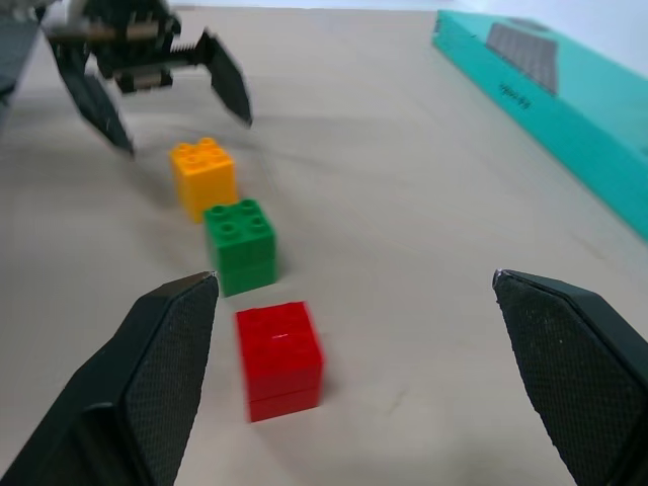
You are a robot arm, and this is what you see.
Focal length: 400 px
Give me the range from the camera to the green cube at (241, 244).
19.5 centimetres

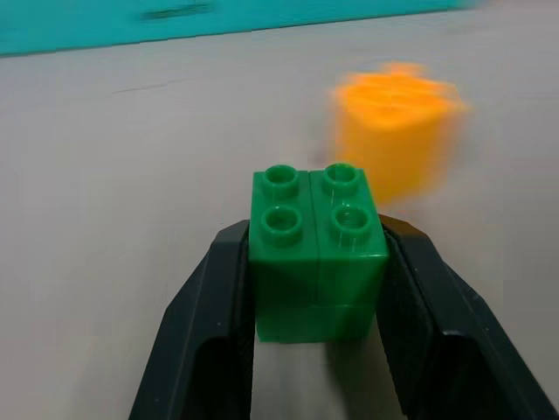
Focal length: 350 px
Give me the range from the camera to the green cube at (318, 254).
7.5 centimetres

